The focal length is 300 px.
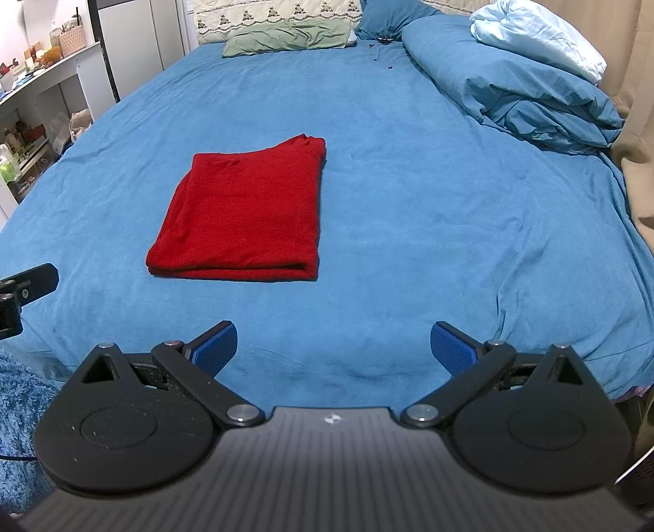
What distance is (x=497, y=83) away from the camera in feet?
1.848

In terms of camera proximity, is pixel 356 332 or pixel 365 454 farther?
pixel 356 332

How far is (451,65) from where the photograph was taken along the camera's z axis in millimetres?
675

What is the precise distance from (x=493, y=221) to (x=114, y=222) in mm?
688

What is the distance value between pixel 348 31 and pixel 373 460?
5.483ft

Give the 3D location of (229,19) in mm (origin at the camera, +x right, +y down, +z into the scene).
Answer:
(-596, -1398, 1260)

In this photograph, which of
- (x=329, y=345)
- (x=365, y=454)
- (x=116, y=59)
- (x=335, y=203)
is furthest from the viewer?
(x=116, y=59)

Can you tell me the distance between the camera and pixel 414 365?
311 millimetres

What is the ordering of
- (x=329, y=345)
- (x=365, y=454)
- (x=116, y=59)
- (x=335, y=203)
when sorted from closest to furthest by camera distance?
(x=365, y=454) → (x=329, y=345) → (x=335, y=203) → (x=116, y=59)

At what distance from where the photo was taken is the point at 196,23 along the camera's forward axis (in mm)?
1260

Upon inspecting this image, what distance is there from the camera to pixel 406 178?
53.0 centimetres

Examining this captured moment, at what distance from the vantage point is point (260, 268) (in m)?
0.393

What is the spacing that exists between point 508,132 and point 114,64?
1.630 m

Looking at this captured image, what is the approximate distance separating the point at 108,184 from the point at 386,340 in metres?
0.698

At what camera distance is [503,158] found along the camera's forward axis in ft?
1.835

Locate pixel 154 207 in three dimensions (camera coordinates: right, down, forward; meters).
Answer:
(-0.338, -0.102, 0.498)

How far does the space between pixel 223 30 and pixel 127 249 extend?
1613 millimetres

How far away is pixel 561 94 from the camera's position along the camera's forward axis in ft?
1.700

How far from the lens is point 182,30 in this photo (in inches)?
53.99

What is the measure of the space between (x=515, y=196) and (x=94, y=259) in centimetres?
77.1

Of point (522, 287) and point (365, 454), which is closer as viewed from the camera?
point (365, 454)

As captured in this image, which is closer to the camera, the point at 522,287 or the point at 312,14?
the point at 522,287

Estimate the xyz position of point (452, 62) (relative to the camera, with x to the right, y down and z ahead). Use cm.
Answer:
(34.0, -56.4, 67.7)
